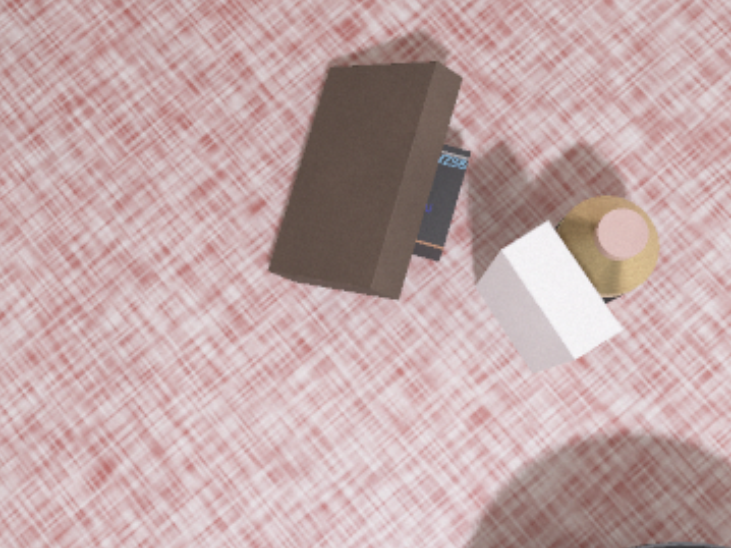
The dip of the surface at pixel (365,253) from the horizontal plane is 43 degrees.
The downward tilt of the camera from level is 82 degrees.
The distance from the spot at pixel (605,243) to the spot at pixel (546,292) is 6 centimeters.
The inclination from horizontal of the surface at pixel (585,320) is 0 degrees.
